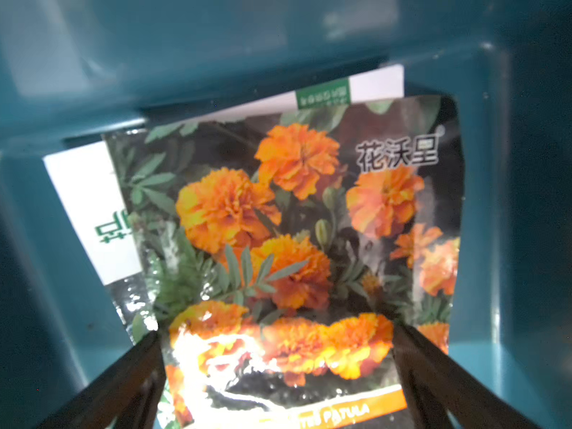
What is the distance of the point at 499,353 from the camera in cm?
10.5

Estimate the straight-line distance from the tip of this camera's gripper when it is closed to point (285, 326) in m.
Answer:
0.012

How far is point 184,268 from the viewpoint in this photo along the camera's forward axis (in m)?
0.083

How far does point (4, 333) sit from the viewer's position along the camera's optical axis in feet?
0.254

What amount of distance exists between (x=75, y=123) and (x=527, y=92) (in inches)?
5.92

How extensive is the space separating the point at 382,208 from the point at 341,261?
0.022 m

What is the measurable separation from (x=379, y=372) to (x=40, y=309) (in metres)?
0.131

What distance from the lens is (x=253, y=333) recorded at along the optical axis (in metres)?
0.090

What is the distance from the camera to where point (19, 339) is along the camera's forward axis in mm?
81

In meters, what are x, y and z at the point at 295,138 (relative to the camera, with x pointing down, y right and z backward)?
(-0.023, 0.003, -0.079)

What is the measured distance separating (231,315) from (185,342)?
0.020m

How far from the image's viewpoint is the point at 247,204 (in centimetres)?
8.1

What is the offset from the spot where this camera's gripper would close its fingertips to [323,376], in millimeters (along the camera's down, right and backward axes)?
(9, 17, 1)

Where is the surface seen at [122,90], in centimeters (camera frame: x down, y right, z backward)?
(-3.9, -5.5, -7.8)

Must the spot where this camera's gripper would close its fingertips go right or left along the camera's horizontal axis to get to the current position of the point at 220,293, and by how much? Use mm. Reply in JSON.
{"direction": "left", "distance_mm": 21}

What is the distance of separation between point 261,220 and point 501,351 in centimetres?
11.3

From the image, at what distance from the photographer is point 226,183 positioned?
7.9cm

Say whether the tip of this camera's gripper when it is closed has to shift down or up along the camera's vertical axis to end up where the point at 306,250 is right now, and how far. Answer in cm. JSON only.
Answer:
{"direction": "up", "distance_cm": 3.8}

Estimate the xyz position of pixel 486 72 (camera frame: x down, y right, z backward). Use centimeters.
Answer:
(-4.4, 6.7, -8.2)

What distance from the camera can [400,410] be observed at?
99 mm

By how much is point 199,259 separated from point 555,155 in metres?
0.118

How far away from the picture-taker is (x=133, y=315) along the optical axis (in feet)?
0.288
